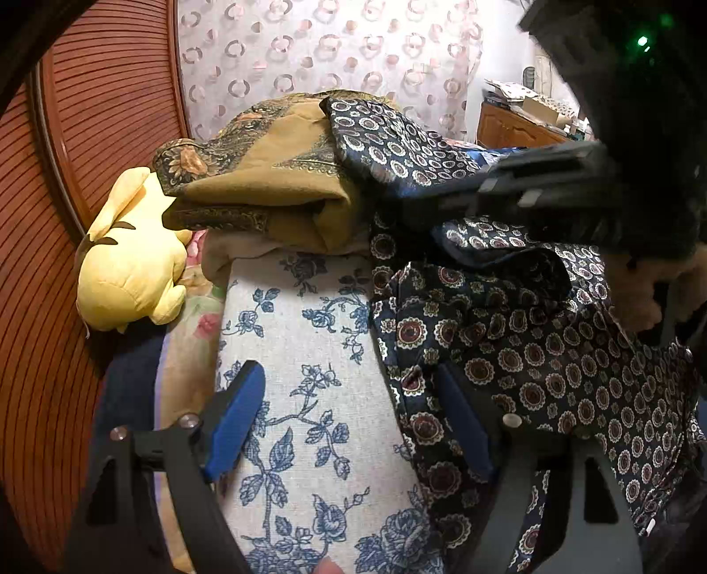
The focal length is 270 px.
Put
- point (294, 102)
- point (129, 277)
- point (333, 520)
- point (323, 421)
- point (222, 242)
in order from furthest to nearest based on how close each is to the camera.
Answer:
point (129, 277) → point (294, 102) → point (222, 242) → point (323, 421) → point (333, 520)

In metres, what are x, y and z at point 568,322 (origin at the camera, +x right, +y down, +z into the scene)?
(0.149, 0.021, 0.139)

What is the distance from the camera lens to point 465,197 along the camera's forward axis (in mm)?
101

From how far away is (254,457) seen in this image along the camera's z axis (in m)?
0.091

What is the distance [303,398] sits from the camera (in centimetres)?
11.2

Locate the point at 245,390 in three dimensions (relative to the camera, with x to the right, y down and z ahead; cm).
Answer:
(-4.0, 3.8, 9.2)

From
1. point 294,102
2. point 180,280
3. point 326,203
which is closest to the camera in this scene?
point 326,203

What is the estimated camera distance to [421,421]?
102mm

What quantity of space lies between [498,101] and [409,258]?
7.783ft

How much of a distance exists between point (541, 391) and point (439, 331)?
0.070m

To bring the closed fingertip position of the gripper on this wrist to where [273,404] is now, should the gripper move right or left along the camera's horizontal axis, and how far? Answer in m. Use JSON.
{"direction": "left", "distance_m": 0.034}

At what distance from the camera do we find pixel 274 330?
0.136 meters

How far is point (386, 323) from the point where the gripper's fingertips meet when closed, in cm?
2.6

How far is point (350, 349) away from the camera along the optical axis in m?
0.129

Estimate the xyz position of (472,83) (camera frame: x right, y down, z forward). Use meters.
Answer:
(1.009, -1.723, 1.558)

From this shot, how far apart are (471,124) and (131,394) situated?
2.641 metres

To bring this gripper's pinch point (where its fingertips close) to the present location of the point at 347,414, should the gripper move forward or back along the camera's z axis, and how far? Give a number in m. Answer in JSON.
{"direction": "back", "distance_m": 0.024}

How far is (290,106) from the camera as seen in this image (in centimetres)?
23.2

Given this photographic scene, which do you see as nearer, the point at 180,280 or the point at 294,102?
the point at 294,102

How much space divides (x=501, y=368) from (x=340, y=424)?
8.7 centimetres

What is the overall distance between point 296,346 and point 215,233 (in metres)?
0.109

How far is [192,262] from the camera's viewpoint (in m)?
0.461

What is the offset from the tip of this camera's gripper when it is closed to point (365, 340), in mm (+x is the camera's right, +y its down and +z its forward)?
(8, -11, 3)

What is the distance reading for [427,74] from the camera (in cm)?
150.3

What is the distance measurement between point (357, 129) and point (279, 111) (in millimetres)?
118

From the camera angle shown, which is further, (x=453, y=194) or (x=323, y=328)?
(x=323, y=328)

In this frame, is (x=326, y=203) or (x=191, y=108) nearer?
(x=326, y=203)
